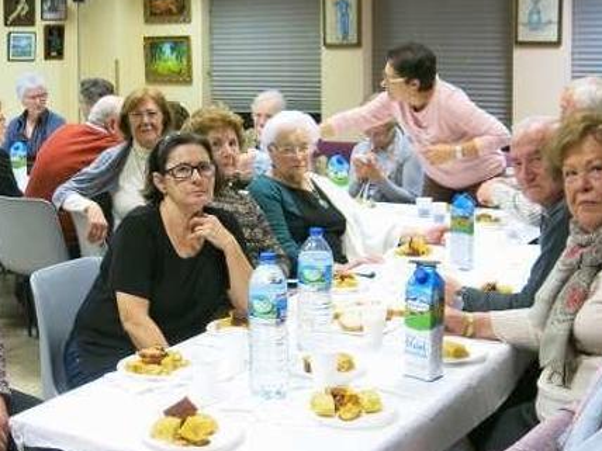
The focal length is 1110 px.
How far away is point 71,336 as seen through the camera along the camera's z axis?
307 cm

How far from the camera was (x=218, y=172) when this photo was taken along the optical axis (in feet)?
11.4

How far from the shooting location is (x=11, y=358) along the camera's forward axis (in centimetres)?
507

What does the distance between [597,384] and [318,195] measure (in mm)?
1880

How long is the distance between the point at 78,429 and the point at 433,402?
0.77m

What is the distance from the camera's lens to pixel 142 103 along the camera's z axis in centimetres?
463

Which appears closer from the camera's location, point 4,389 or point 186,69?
point 4,389

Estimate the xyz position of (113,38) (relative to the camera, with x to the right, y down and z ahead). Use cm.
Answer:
(-164, -164, 960)

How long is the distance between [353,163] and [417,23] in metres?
3.54

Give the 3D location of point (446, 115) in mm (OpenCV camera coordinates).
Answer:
(666, -507, 5211)

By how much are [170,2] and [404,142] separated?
14.2 ft

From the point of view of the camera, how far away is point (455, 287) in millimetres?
3227

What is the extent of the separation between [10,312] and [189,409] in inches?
155

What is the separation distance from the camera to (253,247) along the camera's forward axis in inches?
137

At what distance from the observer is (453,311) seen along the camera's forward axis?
3.02 meters

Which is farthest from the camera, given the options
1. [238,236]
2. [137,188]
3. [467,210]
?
[137,188]

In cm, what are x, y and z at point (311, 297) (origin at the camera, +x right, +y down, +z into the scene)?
(3, 18, 284)

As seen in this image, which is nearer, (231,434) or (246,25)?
(231,434)

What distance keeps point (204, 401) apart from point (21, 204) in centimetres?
266

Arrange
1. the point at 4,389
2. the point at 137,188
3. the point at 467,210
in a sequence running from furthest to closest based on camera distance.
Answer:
the point at 137,188
the point at 467,210
the point at 4,389

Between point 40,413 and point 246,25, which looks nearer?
point 40,413

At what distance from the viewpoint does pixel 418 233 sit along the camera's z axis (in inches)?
167

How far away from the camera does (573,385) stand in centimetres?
266
